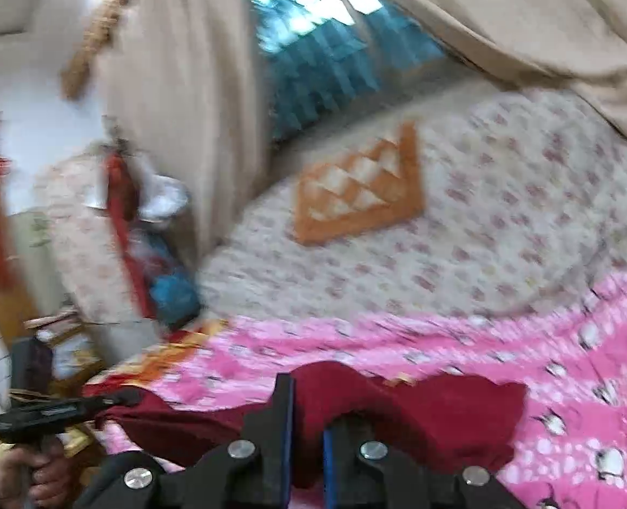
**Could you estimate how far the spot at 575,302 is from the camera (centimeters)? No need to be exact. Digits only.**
48

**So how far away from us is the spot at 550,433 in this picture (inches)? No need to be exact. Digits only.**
11

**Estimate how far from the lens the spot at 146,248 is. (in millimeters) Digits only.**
1371

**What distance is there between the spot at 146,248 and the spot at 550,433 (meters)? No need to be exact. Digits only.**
1.53

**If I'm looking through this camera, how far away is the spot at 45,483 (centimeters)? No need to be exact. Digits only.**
20

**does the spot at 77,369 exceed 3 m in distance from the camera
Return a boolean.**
False

